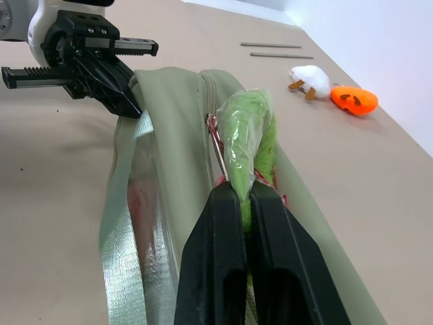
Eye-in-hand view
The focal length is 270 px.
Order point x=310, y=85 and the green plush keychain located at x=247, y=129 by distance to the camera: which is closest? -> green plush keychain located at x=247, y=129
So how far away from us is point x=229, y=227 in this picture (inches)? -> 2.6
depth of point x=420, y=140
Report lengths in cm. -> 59.1
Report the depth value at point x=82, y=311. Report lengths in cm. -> 20.1
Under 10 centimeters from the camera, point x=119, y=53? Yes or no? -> No
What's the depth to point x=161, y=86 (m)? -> 0.151
